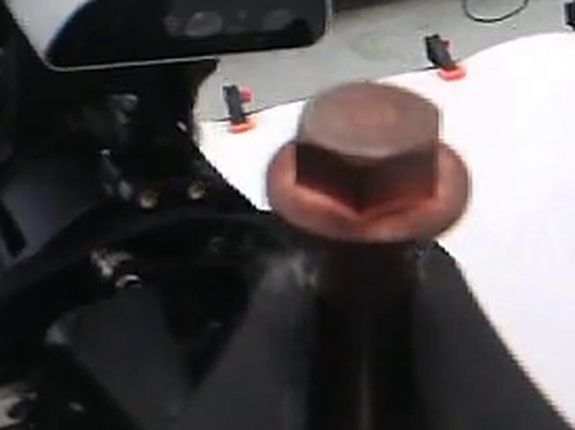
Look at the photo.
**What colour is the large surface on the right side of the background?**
It is white.

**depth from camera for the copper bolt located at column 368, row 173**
About 9.4 cm.

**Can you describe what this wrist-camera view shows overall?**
A reddish-brown hex-head bolt with a round flange is held upright between dark gripper fingers. Black mechanical parts fill the left side, and a white surface with black and orange clips along its edge lies behind. A grey area is visible beyond the white surface.

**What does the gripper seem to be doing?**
Holding a flanged hex bolt

